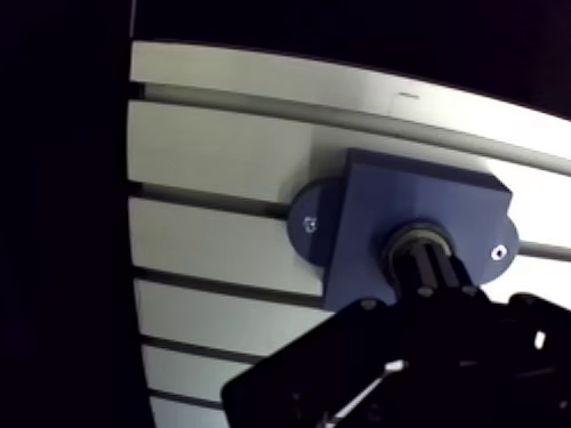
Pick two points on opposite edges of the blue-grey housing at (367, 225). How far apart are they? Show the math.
True span ≈ 10.5 cm
Edge pixels: (289, 239), (510, 202)
Span in pixels = sqrt((510 - 289)^2 + (239 - 202)^2) = 224 px
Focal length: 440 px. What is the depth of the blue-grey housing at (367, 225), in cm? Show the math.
Distance from the camera = focal length * true span / span in pixels = 440 * 10.5 / 224 = 20.6 cm
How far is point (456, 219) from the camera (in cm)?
19.3
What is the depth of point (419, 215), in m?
0.190
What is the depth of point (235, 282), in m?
0.228
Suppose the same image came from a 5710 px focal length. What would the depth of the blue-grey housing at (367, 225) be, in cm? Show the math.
Distance from the camera = focal length * true span / span in pixels = 5710 * 10.5 / 224 = 267.7 cm
